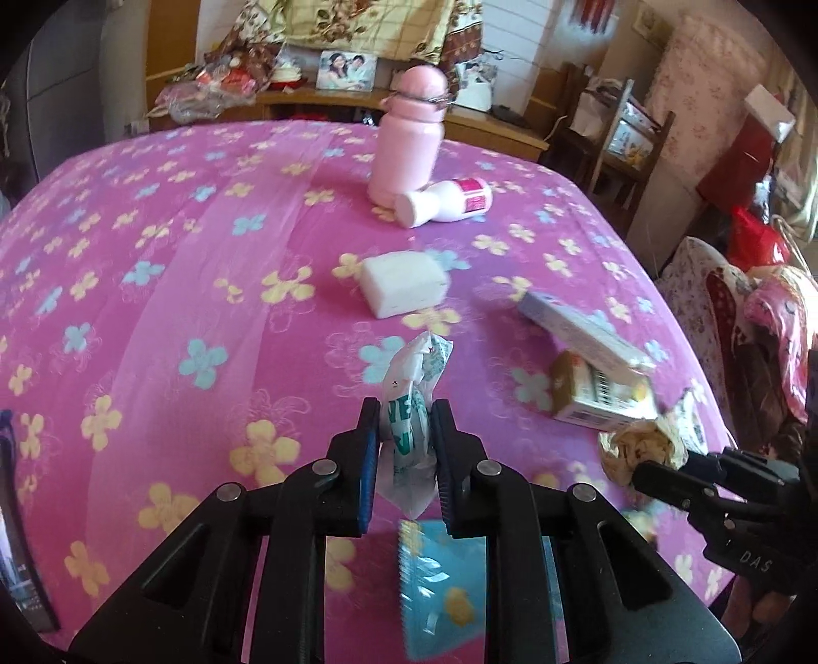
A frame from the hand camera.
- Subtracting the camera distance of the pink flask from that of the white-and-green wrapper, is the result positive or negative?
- negative
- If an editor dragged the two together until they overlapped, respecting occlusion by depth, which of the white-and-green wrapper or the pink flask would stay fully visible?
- the white-and-green wrapper
